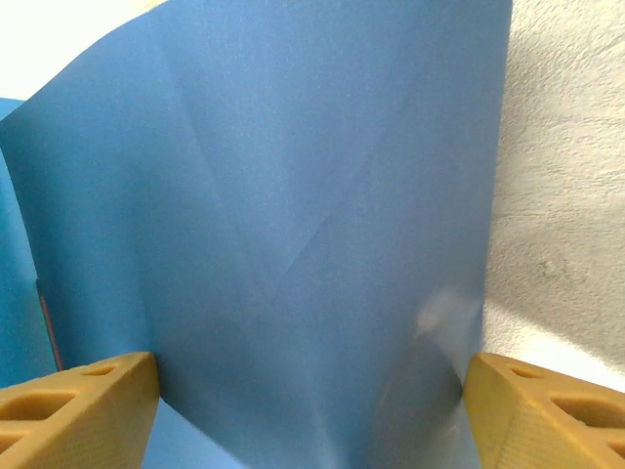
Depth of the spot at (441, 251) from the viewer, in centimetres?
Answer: 7.2 cm
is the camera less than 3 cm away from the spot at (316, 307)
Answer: Nope
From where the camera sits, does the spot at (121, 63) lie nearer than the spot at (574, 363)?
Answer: Yep
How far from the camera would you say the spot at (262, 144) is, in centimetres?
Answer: 5.9 cm
